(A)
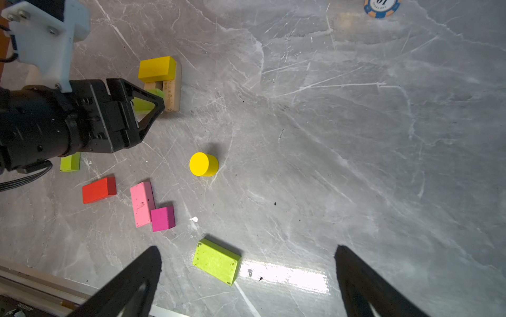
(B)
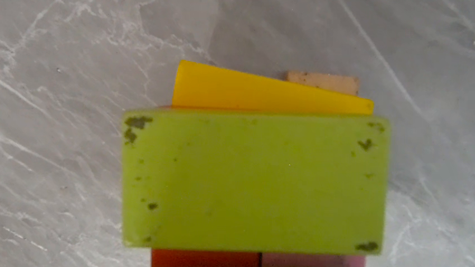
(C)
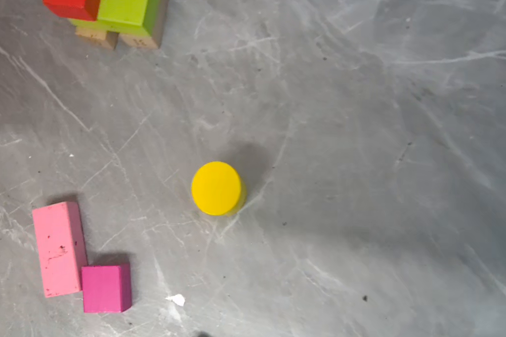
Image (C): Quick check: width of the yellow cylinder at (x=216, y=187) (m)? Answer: I'd put it at 0.030 m.
